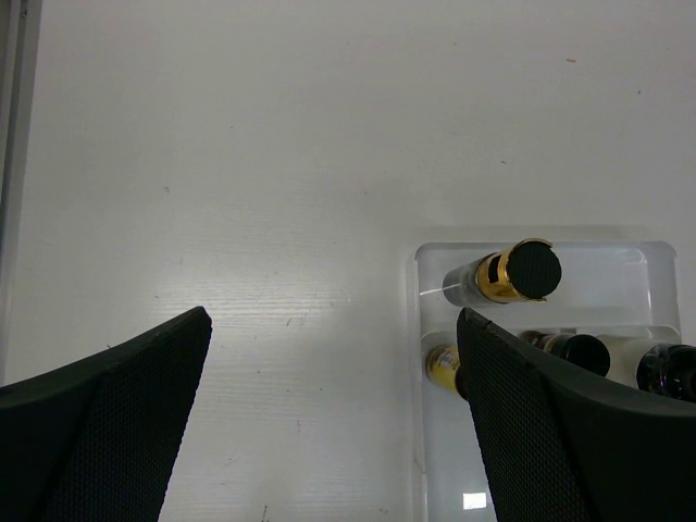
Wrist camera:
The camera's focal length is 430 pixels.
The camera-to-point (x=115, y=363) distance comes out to 3.7 inches.
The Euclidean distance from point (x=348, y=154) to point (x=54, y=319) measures 13.9 inches.
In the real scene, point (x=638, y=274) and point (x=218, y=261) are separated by 17.9 inches, point to point.
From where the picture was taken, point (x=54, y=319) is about 17.3 inches away.
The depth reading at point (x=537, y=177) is 18.6 inches.
